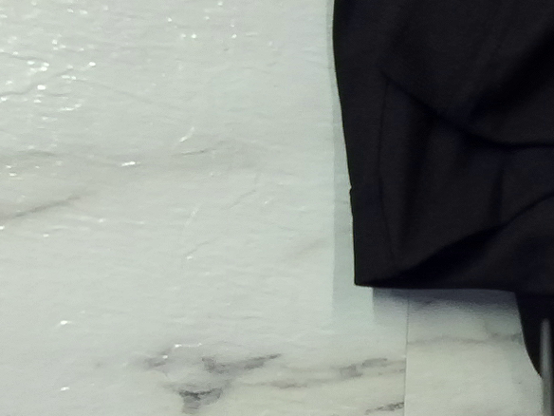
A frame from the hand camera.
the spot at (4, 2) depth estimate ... 15 inches
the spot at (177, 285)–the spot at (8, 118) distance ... 3 inches
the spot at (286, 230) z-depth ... 15 inches
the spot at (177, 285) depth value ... 15 inches
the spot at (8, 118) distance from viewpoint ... 15 inches
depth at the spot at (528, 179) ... 14 inches
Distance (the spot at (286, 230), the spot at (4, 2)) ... 5 inches
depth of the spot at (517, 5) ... 14 inches
